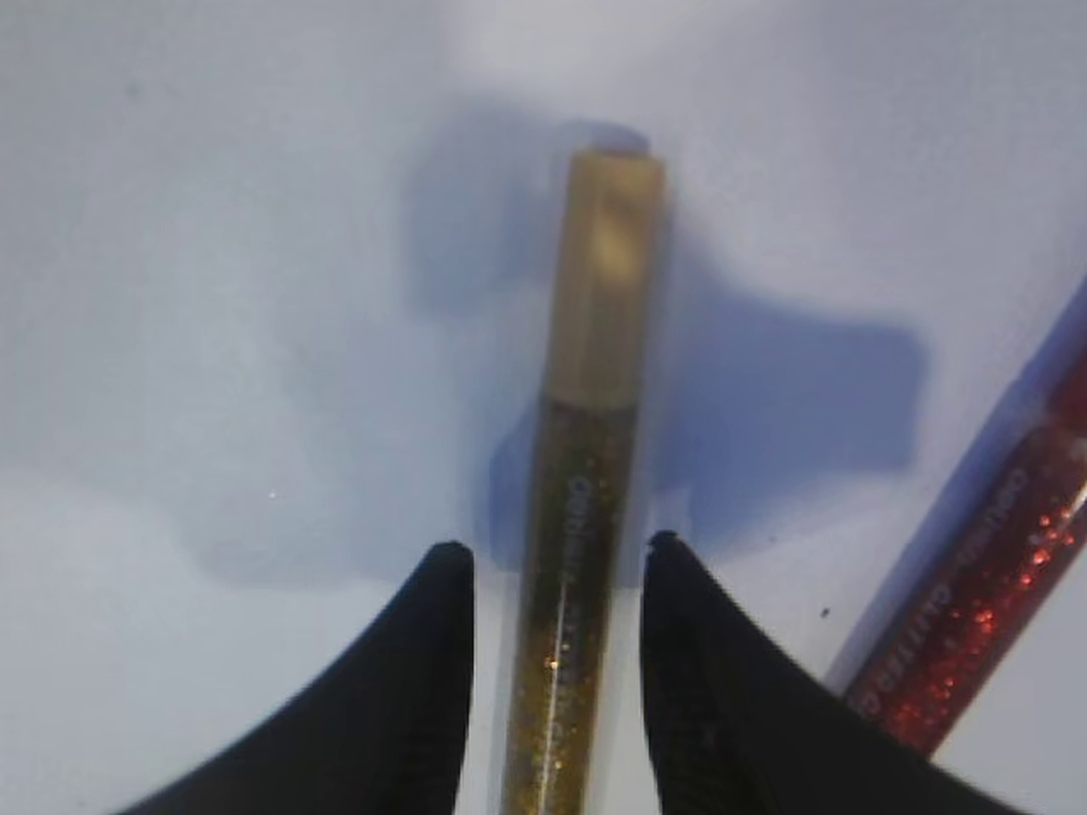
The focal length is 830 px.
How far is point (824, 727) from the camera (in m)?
0.074
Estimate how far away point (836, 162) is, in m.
0.110
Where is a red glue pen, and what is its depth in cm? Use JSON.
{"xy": [994, 562], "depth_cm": 11.9}
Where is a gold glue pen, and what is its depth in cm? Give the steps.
Pixel: (586, 493)
Opposite edges: (532, 478), (630, 491)
Size in the image = sqrt((630 - 532)^2 + (491 - 478)^2) = 99 px
True size: about 1.4 cm
Distance from the camera = focal length * true size / size in the image = 830 * 1.4 / 99 = 11.7 cm
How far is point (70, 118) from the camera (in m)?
0.109
